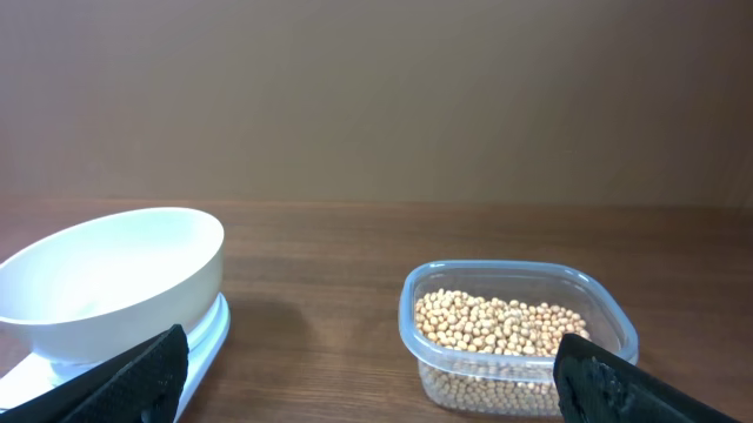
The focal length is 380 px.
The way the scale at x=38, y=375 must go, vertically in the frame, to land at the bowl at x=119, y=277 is up.
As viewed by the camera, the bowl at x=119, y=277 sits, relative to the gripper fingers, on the left.
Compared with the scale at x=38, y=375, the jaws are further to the right in the image.
